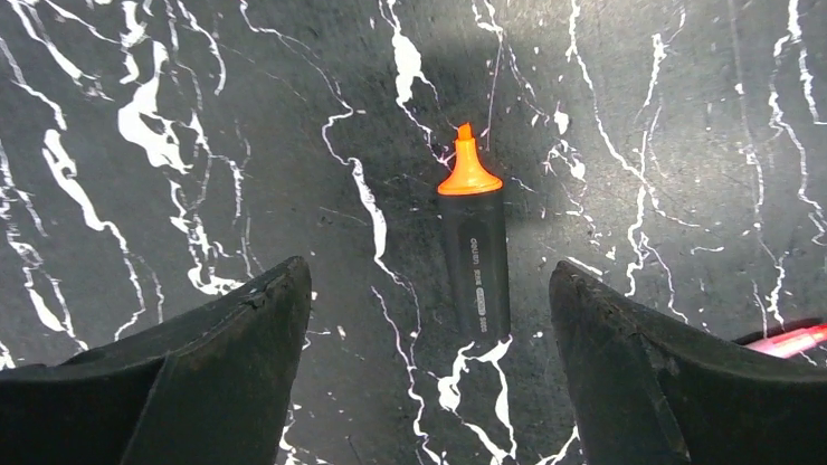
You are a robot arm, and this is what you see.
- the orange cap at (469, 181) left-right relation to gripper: right
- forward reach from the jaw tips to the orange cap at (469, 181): 5.4 centimeters
